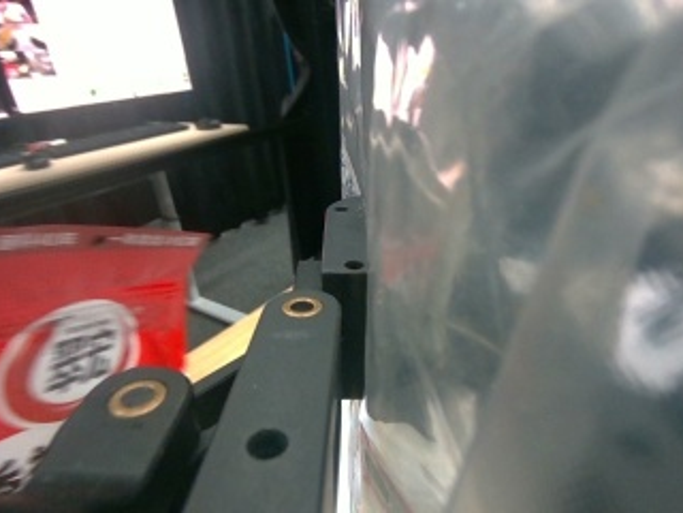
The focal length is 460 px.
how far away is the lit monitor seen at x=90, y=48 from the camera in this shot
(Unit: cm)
149.0 centimeters.

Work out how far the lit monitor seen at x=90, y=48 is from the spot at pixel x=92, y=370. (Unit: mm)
1570 millimeters.

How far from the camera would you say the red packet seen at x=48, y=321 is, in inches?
9.0 inches.

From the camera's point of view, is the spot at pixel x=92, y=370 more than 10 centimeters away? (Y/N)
Y.

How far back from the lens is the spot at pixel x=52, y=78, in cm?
142.0 centimeters.

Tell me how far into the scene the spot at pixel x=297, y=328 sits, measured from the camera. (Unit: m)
0.070 meters.

